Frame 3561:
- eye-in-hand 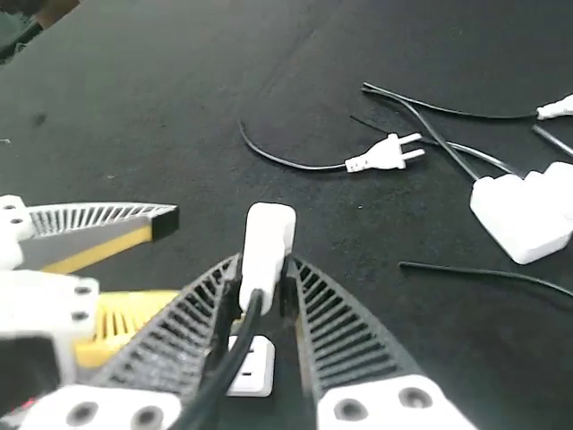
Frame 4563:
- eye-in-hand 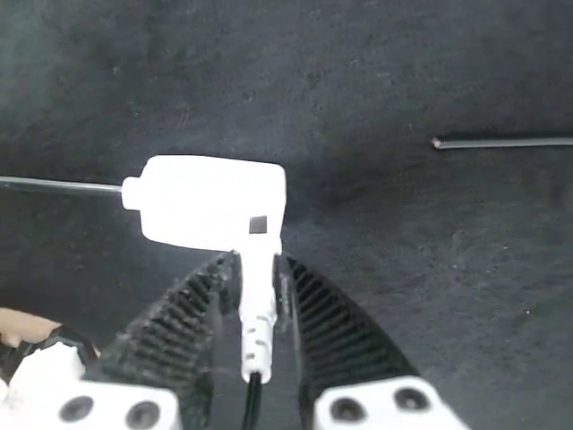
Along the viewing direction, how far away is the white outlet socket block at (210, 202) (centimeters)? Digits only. 13.6
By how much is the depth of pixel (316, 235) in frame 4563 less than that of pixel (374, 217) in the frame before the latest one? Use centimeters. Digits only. 10.2
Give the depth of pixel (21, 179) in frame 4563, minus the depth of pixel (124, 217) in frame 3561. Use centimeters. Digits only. -2.6
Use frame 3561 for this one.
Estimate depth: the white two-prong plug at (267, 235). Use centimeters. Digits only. 12.8
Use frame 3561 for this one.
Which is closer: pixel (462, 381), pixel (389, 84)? pixel (462, 381)
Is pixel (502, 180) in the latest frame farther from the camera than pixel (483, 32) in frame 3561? No.
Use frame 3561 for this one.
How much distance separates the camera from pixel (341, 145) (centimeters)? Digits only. 30.9
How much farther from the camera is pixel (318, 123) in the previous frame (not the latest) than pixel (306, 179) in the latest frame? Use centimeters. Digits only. 17.7
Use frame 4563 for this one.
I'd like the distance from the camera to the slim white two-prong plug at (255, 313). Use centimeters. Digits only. 11.7
